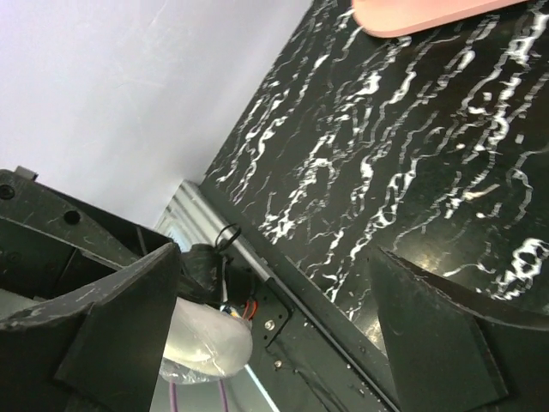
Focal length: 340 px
- For my depth test, please say which of the point at x=168, y=177 and the point at x=434, y=264 is the farther object.
= point at x=168, y=177
- Is the point at x=357, y=281 more than 89 cm from where the picture was taken? Write 1 for yes and 0 for no.
= 0
- Is the point at x=413, y=333 farther from the camera than the point at x=414, y=101? Write 1 for yes and 0 for no.
= 0
- Distance between the point at x=430, y=390 and the point at x=434, y=264 please
Give it in centimeters.
= 33.3
- Range to the point at x=307, y=30 in centimeters?
= 63.3
- depth from camera for the point at x=430, y=390
Give it in centimeters.
= 9.1
